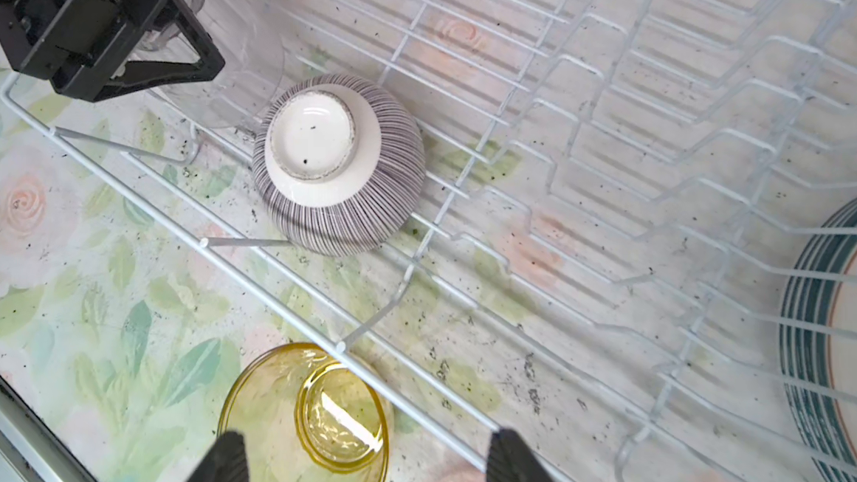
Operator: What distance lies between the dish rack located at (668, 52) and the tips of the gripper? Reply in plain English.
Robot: It measures 335 mm.
